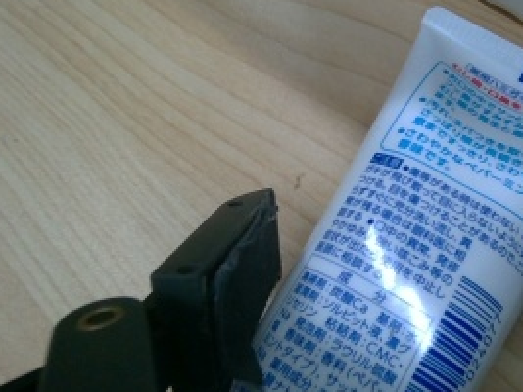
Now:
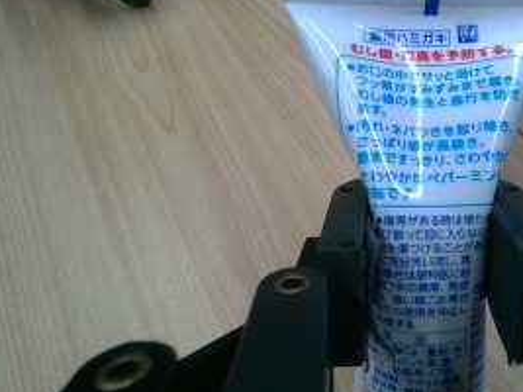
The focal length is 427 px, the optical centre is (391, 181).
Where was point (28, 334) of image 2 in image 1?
out of view
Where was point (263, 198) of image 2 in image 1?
[14, 172]
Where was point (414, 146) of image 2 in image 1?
moved
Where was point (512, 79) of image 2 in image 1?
moved
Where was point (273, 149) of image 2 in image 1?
[13, 88]
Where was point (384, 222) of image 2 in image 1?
moved
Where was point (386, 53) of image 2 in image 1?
moved
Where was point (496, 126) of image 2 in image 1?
moved
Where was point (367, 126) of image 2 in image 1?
moved
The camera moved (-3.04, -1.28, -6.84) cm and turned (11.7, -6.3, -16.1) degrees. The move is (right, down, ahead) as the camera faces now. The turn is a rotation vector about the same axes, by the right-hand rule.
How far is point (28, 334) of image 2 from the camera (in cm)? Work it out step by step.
Same point in image 1: out of view, so can't triangulate
Depth ≈ 16.9 cm
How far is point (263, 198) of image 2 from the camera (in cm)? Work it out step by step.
Same point in image 1: (14, 172)
Lens distortion: small
With the camera's turn undone = (14, 172) rotated by (-11.7, 6.3, 16.1) degrees = (96, 166)
Disparity in x = 96 - 263 = -167 px
Pixels from centre = 96 - 391 = -295 px
Depth = (focal length · move right - pixels from centre · move ahead) / disparity = (427 · (-3.04) - (-295) · (-6.84)) / (-167) = (-1298.08 - 2017.8) / (-167) = -3315.88 / (-167) = 19.9 cm
